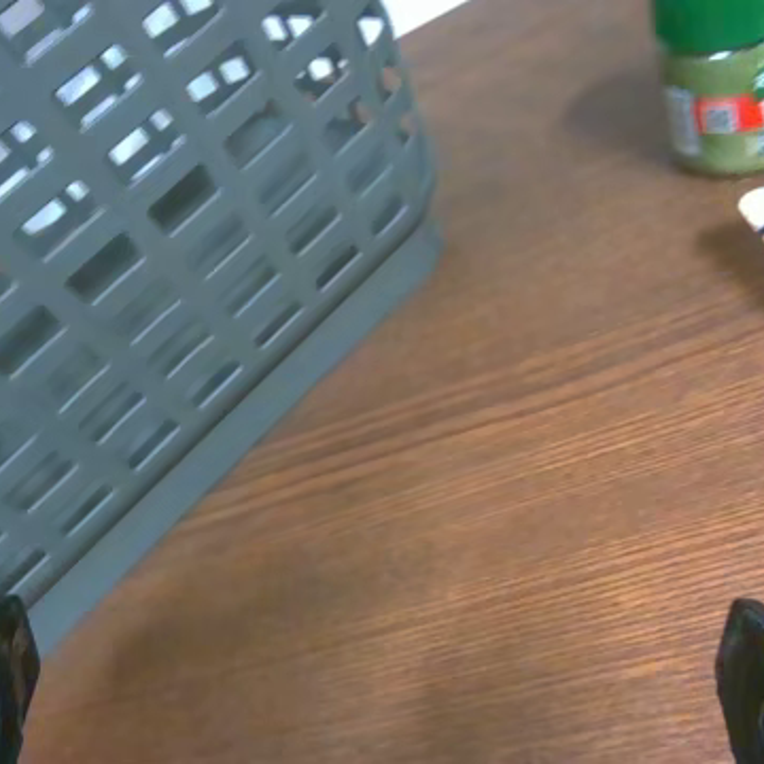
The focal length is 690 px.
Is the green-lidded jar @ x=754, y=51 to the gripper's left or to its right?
Right.
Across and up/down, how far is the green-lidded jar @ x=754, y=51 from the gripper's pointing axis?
13.8 cm to the right, then 7.7 cm up.
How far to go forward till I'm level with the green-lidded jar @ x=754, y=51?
21.0 cm.
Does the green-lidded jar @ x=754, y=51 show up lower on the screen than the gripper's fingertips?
No.
